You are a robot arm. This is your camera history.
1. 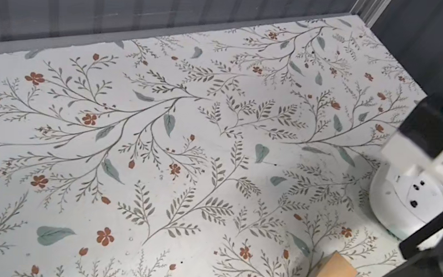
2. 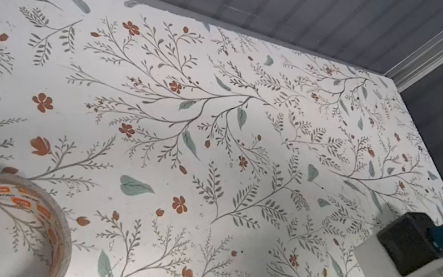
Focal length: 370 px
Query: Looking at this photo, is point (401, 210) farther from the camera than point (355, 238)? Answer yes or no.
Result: Yes.
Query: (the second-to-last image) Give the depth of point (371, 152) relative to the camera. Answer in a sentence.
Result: The distance between the camera and point (371, 152) comes out to 54.7 cm.
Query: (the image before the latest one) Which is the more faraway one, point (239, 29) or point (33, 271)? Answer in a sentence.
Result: Of point (239, 29) and point (33, 271), the one with the larger depth is point (239, 29).
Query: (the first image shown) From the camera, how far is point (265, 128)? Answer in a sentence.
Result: Along the camera's viewing axis, point (265, 128) is 50.0 cm out.
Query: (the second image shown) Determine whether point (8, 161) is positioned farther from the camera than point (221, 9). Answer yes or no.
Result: No.
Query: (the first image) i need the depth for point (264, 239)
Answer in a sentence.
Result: Relative to the camera, point (264, 239) sits at a depth of 39.8 cm.
